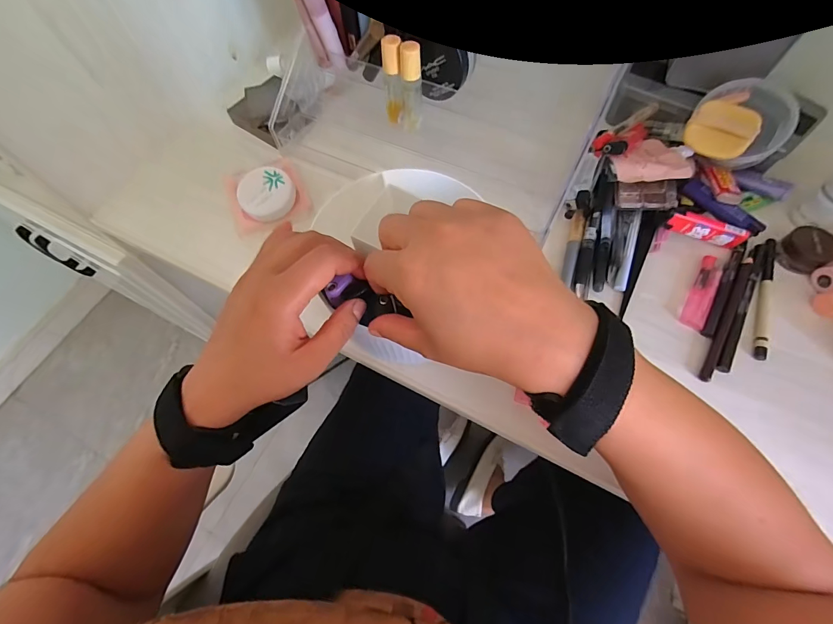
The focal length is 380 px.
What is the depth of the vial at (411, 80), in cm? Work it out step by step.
Edge pixels: (410, 40), (412, 130)
True size across the view: about 8.8 cm
Apparent size = sqrt((412 - 410)^2 + (130 - 40)^2) = 90 px
Distance = focal length * true size / apparent size = 380 * 8.8 / 90 = 37.2 cm
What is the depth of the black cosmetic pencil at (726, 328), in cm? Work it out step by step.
Edge pixels: (749, 259), (703, 381)
True size across the view: about 11.3 cm
Apparent size = sqrt((749 - 703)^2 + (381 - 259)^2) = 130 px
Distance = focal length * true size / apparent size = 380 * 11.3 / 130 = 33.0 cm
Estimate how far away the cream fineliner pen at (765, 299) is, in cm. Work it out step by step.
Edge pixels: (769, 238), (759, 360)
True size across the view: about 10.9 cm
Apparent size = sqrt((769 - 759)^2 + (360 - 238)^2) = 122 px
Distance = focal length * true size / apparent size = 380 * 10.9 / 122 = 34.0 cm
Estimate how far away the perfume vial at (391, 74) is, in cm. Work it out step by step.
Edge pixels: (390, 35), (394, 123)
True size across the view: about 8.8 cm
Apparent size = sqrt((394 - 390)^2 + (123 - 35)^2) = 88 px
Distance = focal length * true size / apparent size = 380 * 8.8 / 88 = 38.0 cm
